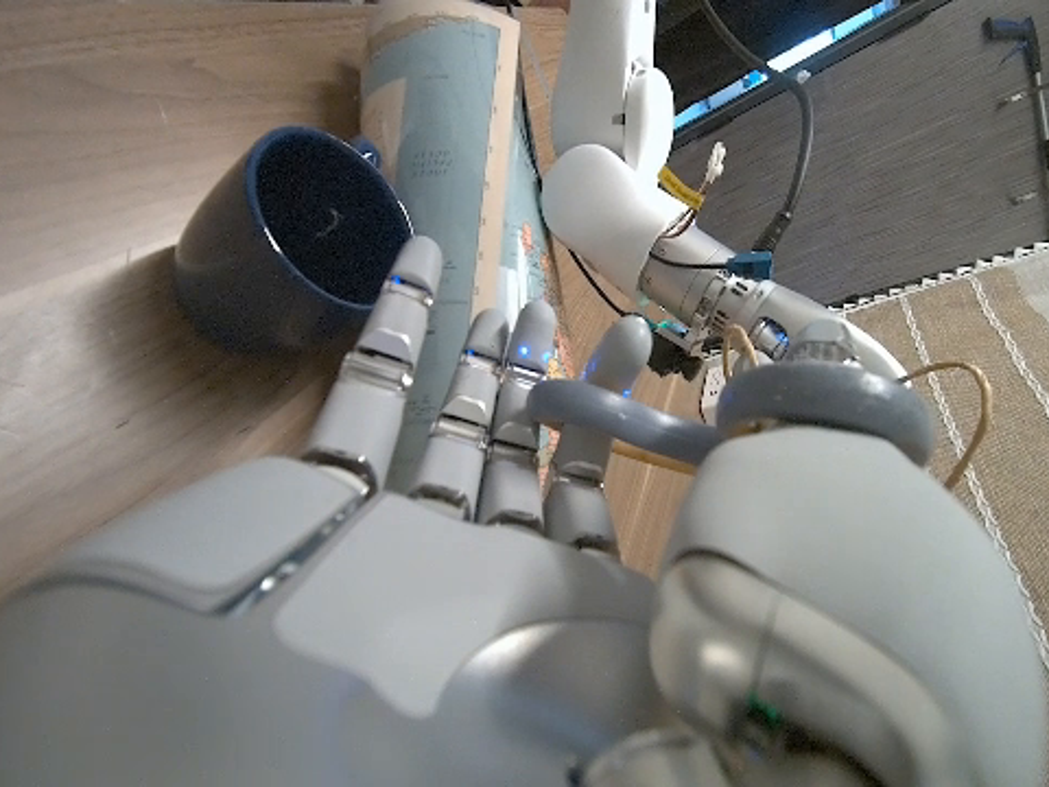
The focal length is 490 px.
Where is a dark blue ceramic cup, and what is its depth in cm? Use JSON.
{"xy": [293, 237], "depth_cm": 26.9}
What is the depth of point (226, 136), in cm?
29.3
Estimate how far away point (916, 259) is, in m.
1.780
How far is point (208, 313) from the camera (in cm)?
24.4
